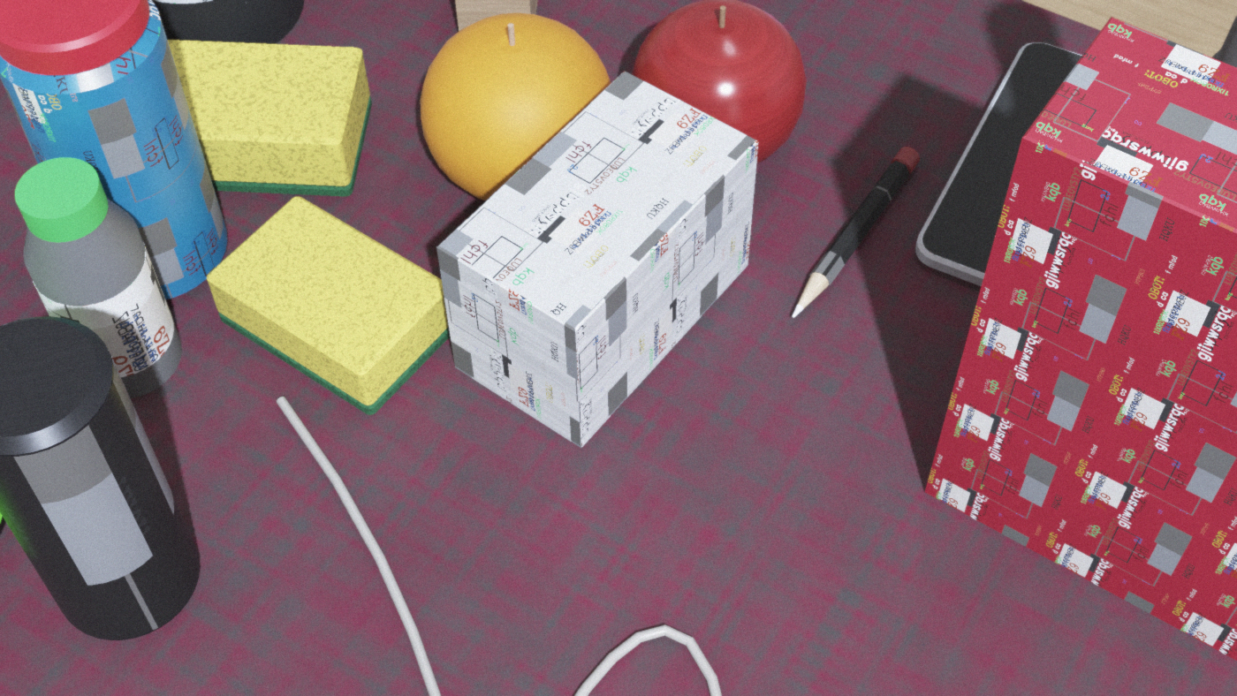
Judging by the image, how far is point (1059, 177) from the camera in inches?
18.64

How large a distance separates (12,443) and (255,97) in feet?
0.86

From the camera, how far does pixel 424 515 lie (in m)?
0.63

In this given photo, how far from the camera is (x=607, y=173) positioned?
627 mm

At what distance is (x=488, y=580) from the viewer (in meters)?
0.61

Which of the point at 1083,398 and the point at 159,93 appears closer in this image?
the point at 1083,398

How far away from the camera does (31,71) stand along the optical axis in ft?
1.91

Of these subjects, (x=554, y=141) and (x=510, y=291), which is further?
(x=554, y=141)

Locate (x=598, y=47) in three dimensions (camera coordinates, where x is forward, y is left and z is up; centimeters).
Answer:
(78.1, 1.0, 14.5)

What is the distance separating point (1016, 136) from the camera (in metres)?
0.73

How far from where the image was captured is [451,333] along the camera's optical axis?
0.65m

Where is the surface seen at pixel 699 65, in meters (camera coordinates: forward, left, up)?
(0.679, -0.034, 0.118)

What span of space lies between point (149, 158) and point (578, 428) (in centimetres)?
19.5

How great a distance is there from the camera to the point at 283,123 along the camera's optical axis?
703 millimetres

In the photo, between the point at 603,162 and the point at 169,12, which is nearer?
the point at 603,162

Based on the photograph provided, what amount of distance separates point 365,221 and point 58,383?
23.3 cm

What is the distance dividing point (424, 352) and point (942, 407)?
0.21 metres
